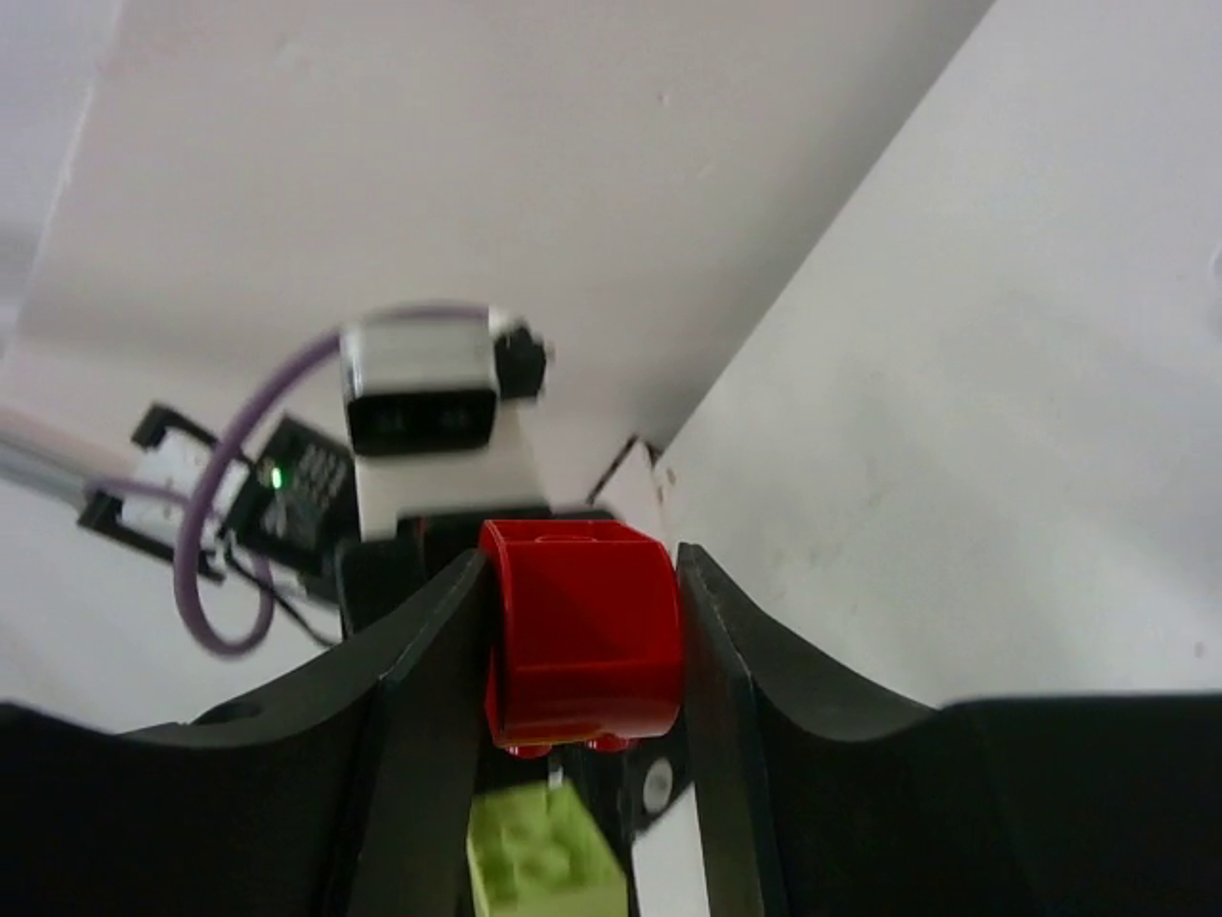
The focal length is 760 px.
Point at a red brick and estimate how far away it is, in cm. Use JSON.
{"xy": [585, 631], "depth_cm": 12.1}
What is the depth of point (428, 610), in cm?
10.7
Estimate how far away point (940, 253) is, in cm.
47.1
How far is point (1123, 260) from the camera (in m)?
0.341
